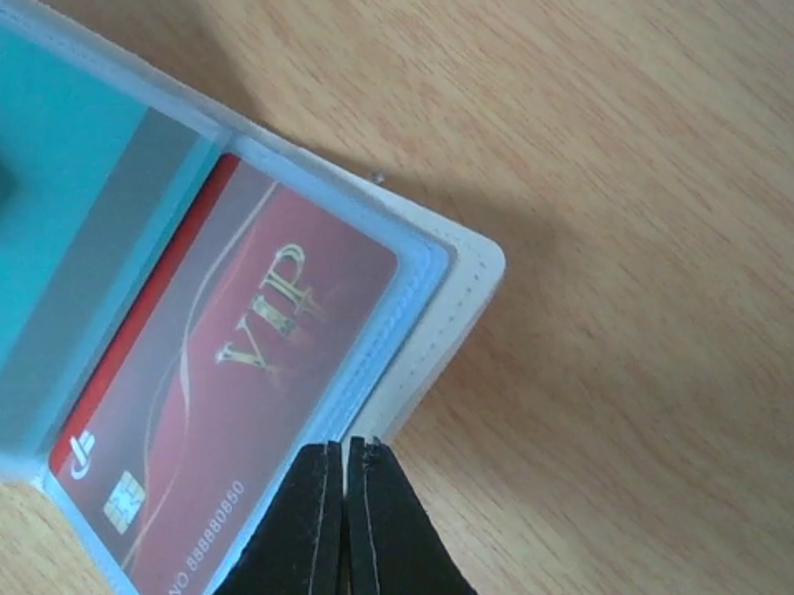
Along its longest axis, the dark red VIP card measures 84 mm.
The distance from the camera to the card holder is 140 mm.
